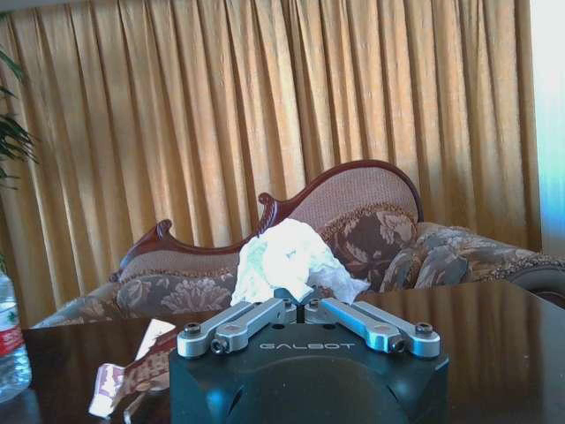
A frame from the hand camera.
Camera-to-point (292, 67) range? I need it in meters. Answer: 2.24
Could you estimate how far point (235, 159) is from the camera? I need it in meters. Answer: 2.33
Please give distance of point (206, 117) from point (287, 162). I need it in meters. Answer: 0.62
